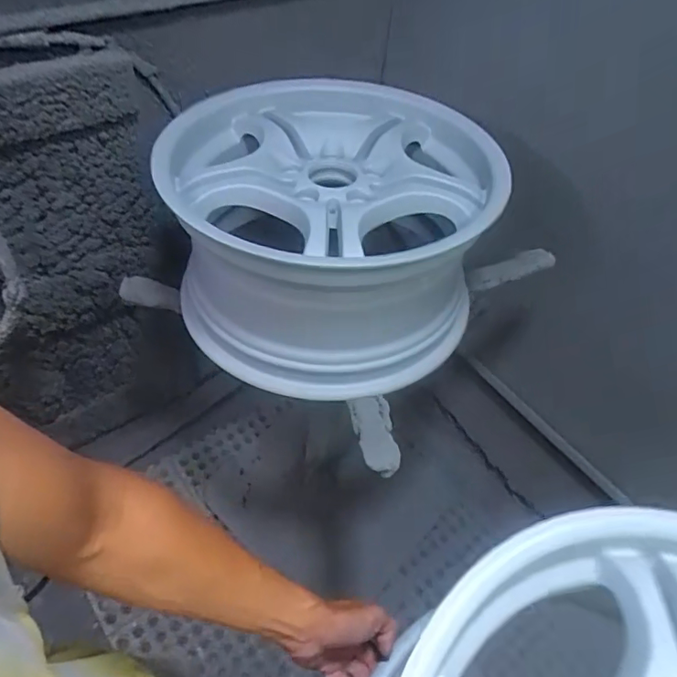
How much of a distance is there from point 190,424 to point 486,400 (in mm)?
781

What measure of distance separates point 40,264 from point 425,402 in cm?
100.9

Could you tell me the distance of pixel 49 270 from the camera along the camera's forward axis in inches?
37.93

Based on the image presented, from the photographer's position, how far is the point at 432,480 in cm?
143.5

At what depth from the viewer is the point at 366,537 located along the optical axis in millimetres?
1381

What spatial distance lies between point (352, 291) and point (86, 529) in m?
0.379

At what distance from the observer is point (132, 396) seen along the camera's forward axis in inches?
53.33

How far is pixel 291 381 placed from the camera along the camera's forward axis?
74.5 cm

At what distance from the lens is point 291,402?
57.28 inches

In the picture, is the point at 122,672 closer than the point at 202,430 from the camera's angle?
Yes

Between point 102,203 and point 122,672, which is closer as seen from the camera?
point 122,672

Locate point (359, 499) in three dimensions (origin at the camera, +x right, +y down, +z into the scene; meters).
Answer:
(0.053, 0.415, 1.399)

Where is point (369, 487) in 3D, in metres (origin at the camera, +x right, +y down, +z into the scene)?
(0.079, 0.383, 1.400)

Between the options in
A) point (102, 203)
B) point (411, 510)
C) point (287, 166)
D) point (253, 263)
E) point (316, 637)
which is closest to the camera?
point (316, 637)

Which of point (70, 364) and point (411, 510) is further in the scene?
point (411, 510)

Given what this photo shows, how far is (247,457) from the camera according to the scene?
1.456m

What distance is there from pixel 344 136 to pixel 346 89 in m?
0.133

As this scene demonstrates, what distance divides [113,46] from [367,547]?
3.921 ft

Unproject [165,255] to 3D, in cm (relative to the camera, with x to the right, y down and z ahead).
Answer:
(-34.0, -16.2, 106.6)

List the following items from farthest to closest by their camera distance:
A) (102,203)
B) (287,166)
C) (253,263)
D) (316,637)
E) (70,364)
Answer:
(70,364) > (102,203) > (287,166) > (253,263) > (316,637)

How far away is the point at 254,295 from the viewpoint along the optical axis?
67.6 cm

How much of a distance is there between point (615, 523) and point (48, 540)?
42.6 cm

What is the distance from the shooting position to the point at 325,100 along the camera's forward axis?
870 mm
